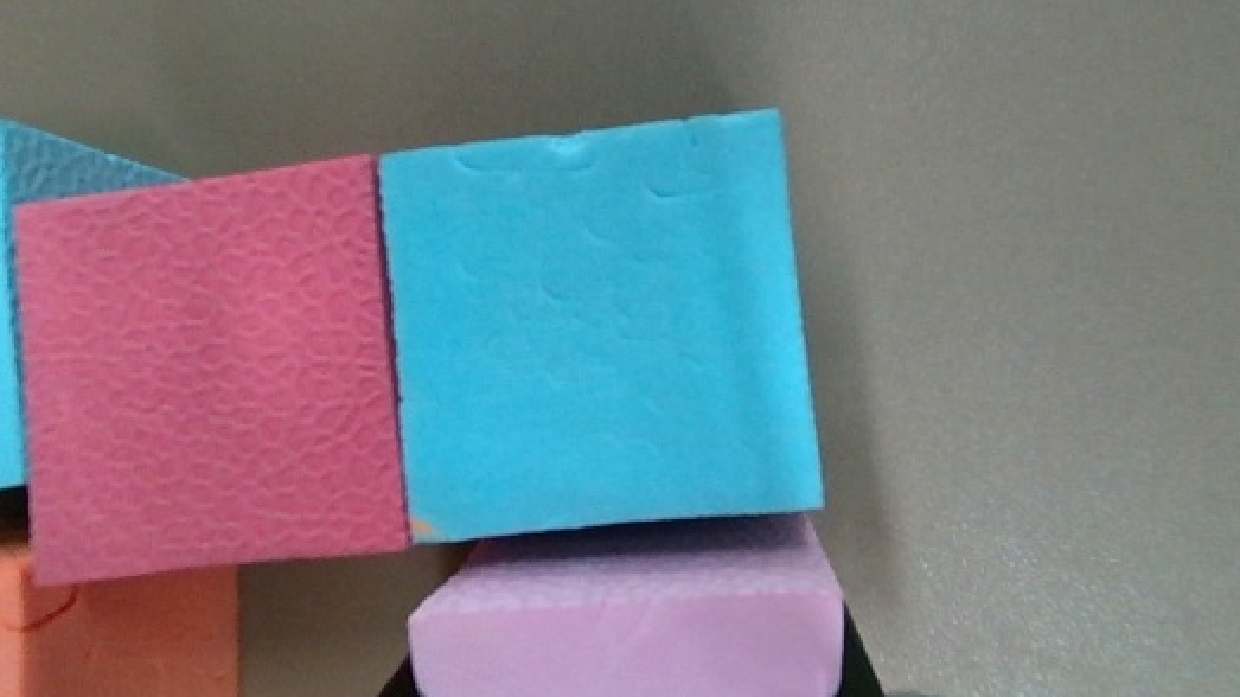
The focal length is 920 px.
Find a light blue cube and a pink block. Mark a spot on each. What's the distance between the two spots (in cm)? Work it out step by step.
Light blue cube: at (603, 349), depth ≈ 13.2 cm
Pink block: at (209, 325), depth ≈ 13.9 cm
Difference in the image plane ≈ 6.1 cm
Depth difference = 13.9 − 13.2 = 0.7 cm
Straight-line distance = √(difference in the image plane² + depth difference²) = √(6.1² + 0.7²) = 6.1 cm
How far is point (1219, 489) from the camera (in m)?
0.180
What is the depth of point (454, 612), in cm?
12.1
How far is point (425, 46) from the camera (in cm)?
20.2
